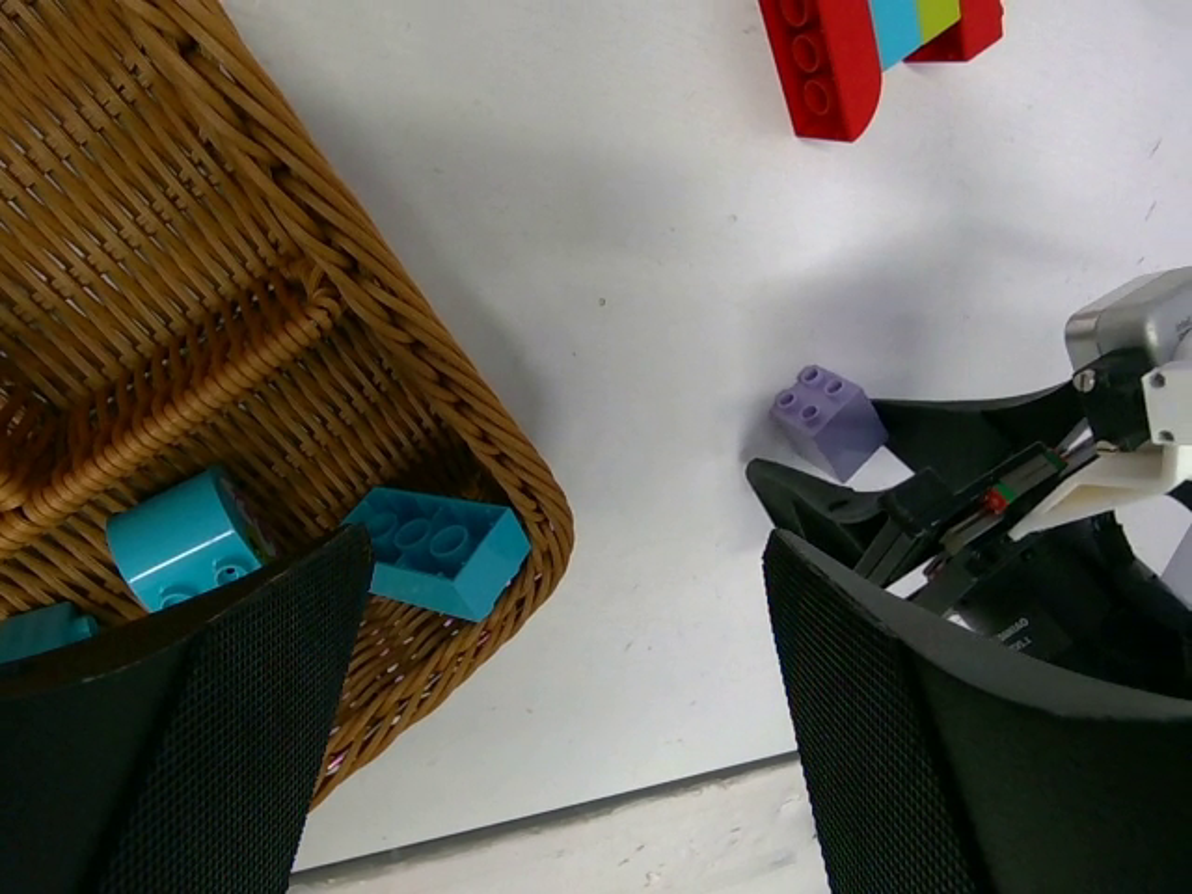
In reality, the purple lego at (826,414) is 4.8cm wide.
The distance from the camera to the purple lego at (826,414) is 32.3cm.
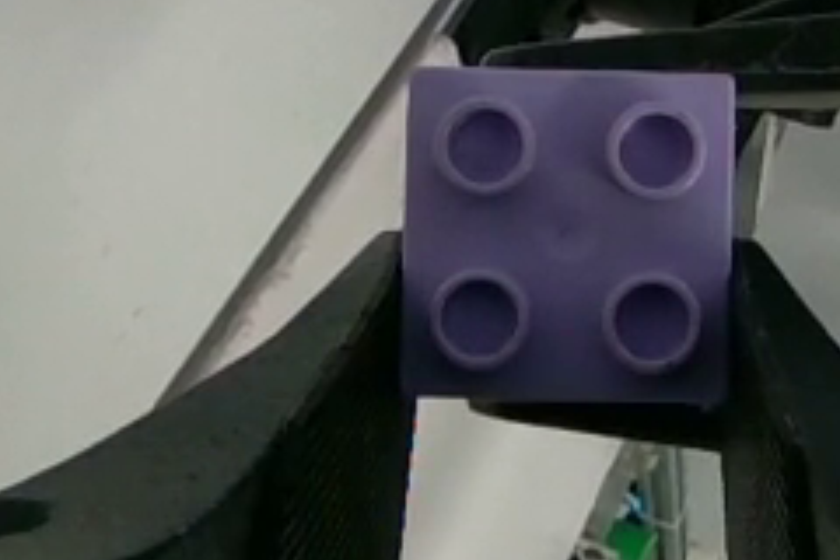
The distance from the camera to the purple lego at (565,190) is 13.1cm.
